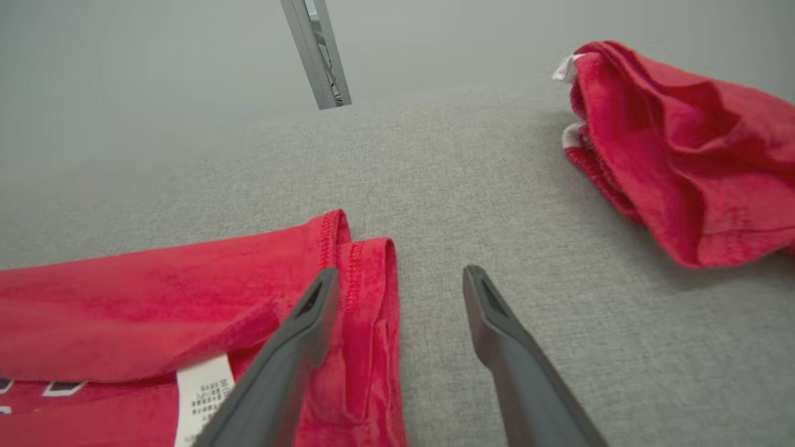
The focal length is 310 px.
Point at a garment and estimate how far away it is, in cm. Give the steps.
Location: (680, 141)
Edges: (650, 231), (703, 77)
Span in the image = √((703 − 650)² + (231 − 77)²) = 163 px
Actual span ≈ 6.1 cm
Depth = focal length × actual span ÷ span in the image = 310 × 6.1 ÷ 163 = 11.6 cm
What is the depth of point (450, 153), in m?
0.22
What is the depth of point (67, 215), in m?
0.26
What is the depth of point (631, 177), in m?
0.13
